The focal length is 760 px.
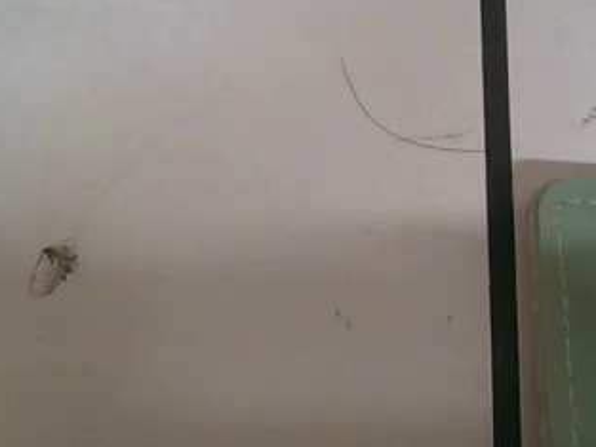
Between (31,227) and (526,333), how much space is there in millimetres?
71

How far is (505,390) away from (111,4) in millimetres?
79

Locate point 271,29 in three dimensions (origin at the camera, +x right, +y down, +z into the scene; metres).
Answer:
(-0.004, -0.028, 0.112)

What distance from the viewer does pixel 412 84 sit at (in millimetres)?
110

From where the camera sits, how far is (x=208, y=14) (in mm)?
112

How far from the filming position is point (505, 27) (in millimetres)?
111

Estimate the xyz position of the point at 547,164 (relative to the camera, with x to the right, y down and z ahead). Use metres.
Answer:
(0.036, -0.009, 0.108)

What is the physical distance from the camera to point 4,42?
0.11 metres

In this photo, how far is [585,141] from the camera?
0.356ft

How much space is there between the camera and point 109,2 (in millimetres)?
112

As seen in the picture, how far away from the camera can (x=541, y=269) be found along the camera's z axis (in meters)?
0.10

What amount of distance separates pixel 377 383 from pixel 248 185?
3.3 cm

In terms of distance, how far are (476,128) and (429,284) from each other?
24mm

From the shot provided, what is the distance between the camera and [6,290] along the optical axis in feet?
0.35

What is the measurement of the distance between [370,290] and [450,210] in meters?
0.02

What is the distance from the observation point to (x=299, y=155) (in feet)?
0.36

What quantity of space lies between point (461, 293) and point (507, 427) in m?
0.02

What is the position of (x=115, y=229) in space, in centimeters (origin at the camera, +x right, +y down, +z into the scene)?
(-2.5, 0.1, 10.7)
